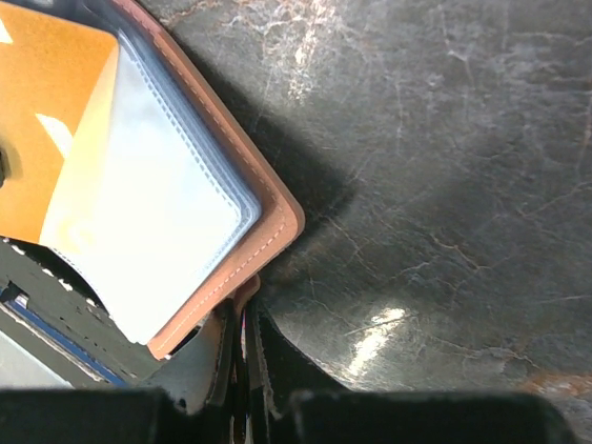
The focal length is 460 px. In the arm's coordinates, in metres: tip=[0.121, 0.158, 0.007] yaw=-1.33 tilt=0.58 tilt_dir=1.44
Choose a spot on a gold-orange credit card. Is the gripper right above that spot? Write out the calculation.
Gold-orange credit card: at (28, 117)
Spot straight below the gripper: (246, 301)
Error right in the picture ≈ -0.057 m
Error up in the picture ≈ 0.058 m
Picture right, in the arm's axes = (cos(yaw), sin(yaw)) = (cos(-1.33), sin(-1.33)) = (0.238, -0.971)
Picture up, in the arm's axes = (-sin(yaw), cos(yaw)) = (0.971, 0.238)
Move = error right × picture right + error up × picture up = -0.057 × (0.238, -0.971) + 0.058 × (0.971, 0.238) = (0.043, 0.069) m
Target = tip + move = (0.121, 0.158) + (0.043, 0.069) = (0.164, 0.227) m
Distance to move = √(0.043² + 0.069²) = 0.081 m
Lined up (within 0.02 m)? 0.081 ≥ 0.02, so no
